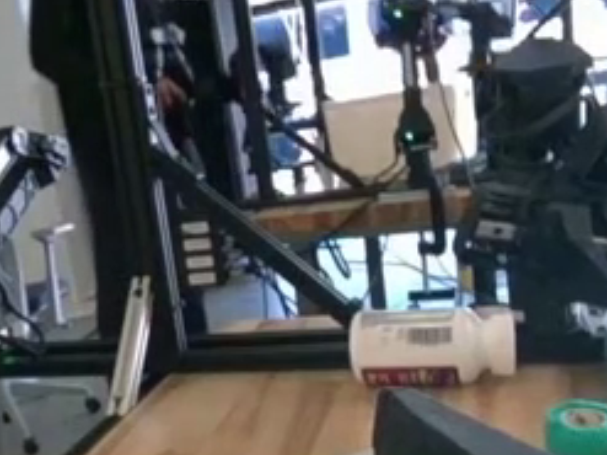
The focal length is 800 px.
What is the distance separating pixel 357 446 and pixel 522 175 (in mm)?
235

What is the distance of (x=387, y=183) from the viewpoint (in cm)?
194.4

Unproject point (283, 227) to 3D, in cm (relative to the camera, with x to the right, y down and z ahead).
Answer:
(-5.3, 0.1, 187.2)

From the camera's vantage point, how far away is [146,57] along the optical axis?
830 mm

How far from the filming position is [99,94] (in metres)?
0.800

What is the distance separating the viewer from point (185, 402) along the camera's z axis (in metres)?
0.755

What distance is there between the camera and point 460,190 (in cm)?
173.2

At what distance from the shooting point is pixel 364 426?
657 mm

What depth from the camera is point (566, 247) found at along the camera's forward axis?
58.5cm

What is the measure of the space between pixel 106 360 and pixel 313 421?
0.299m

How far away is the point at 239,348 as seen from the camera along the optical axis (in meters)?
0.842

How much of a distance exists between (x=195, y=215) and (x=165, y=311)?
0.109m

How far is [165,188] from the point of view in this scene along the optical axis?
2.713 ft

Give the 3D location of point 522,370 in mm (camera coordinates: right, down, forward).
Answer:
(186, 126, 743)

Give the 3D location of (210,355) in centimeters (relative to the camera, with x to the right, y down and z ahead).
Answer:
(-10.0, 13.6, 84.3)
